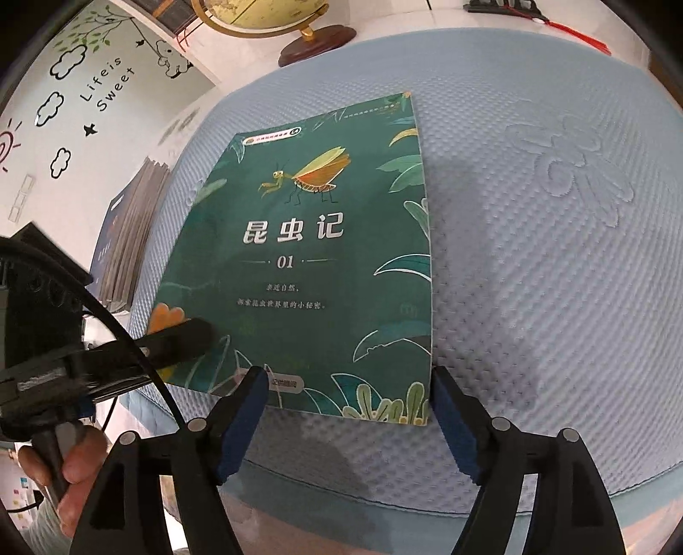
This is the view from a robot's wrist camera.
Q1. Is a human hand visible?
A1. Yes, at the lower left.

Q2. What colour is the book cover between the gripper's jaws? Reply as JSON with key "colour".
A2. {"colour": "green"}

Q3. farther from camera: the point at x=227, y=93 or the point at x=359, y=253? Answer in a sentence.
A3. As for the point at x=227, y=93 and the point at x=359, y=253, the farther away is the point at x=227, y=93.

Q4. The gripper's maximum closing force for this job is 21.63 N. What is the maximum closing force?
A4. The maximum closing force is 21.63 N.

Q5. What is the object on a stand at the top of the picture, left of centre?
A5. It is a globe.

